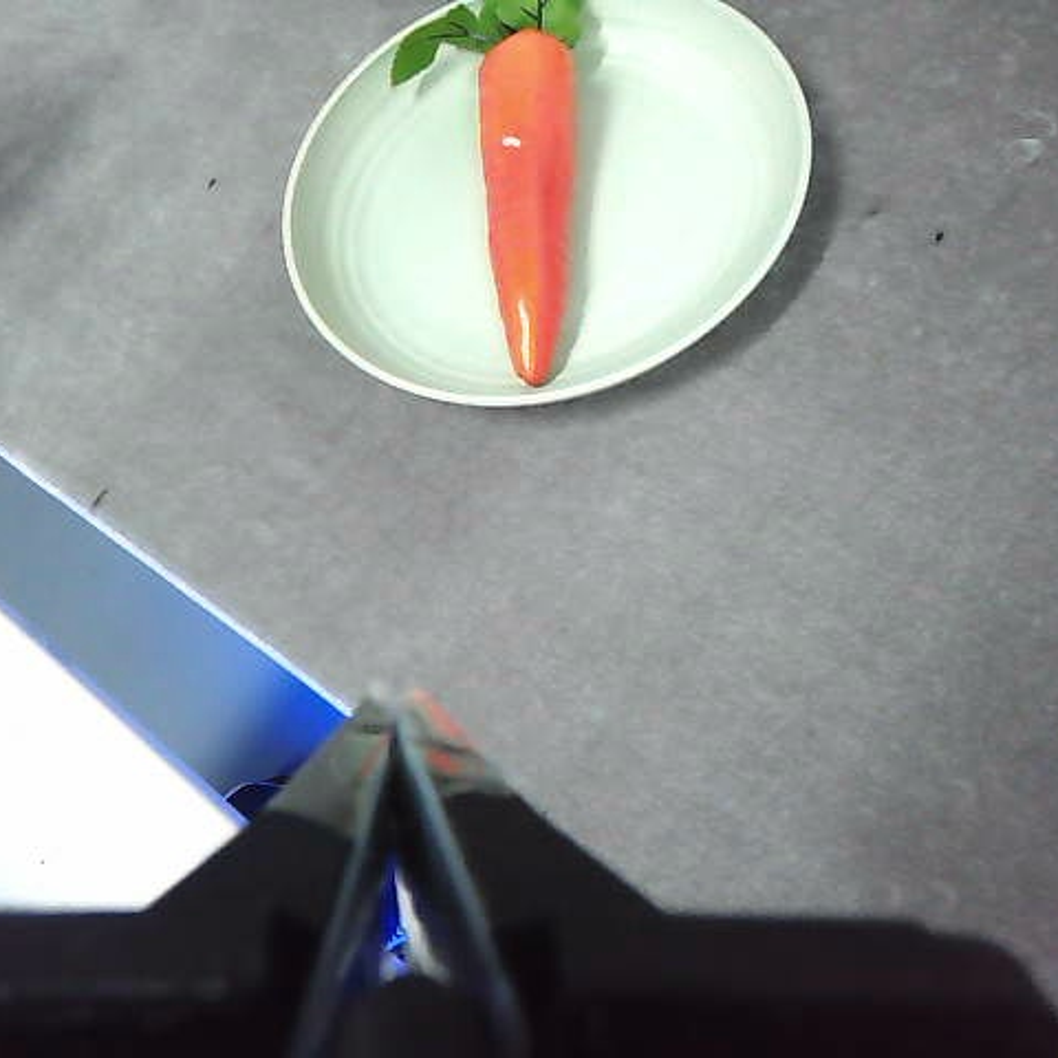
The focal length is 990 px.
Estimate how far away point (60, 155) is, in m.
0.493
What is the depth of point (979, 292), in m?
0.337
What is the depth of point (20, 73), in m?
0.525
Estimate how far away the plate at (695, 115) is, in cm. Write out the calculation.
Real size: about 19.8 cm
Edges: (285, 243), (809, 166)
Size in the image = sqrt((809 - 285)^2 + (243 - 166)^2) = 530 px
Distance = focal length * real size / size in the image = 990 * 19.8 / 530 = 37.0 cm
